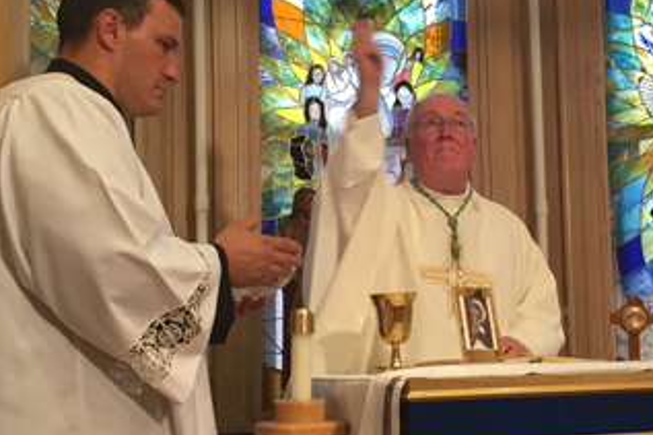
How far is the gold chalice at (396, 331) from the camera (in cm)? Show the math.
Opposite edges: (392, 292), (394, 370)
Real size ≈ 22.0 cm
Size in pixels = √((394 − 392)² + (370 − 292)²) = 78 px
Focal length ≈ 940 px
Depth = focal length × real size / size in pixels = 940 × 22.0 / 78 = 265.1 cm
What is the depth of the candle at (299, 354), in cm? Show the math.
Opposite edges: (302, 307), (300, 401)
Real size ≈ 25.2 cm
Size in pixels = √((302 − 300)² + (401 − 307)²) = 94 px
Depth = focal length × real size / size in pixels = 940 × 25.2 / 94 = 252.0 cm
